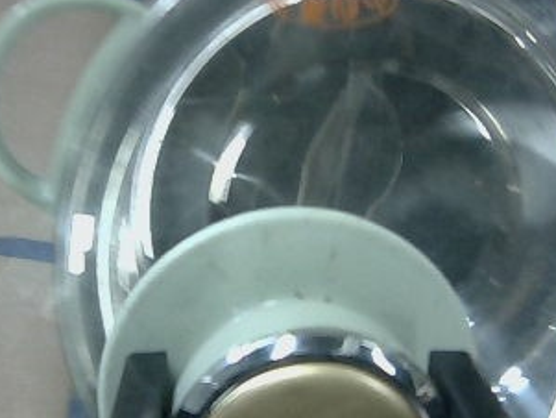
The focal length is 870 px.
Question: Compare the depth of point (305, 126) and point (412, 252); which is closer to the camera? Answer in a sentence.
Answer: Of point (305, 126) and point (412, 252), the one in front from the camera's view is point (412, 252).

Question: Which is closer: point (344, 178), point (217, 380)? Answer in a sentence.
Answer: Of point (344, 178) and point (217, 380), the lower depth value goes to point (217, 380).

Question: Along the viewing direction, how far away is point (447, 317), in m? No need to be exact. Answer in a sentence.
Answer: The depth of point (447, 317) is 0.15m.

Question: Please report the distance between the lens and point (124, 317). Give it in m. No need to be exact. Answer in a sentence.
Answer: From the lens, point (124, 317) is about 0.15m away.

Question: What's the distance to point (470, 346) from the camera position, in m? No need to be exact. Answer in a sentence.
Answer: The image puts point (470, 346) at a depth of 0.15m.

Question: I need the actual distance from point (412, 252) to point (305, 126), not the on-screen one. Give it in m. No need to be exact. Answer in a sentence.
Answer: The estimated distance from point (305, 126) to point (412, 252) is 0.06m.

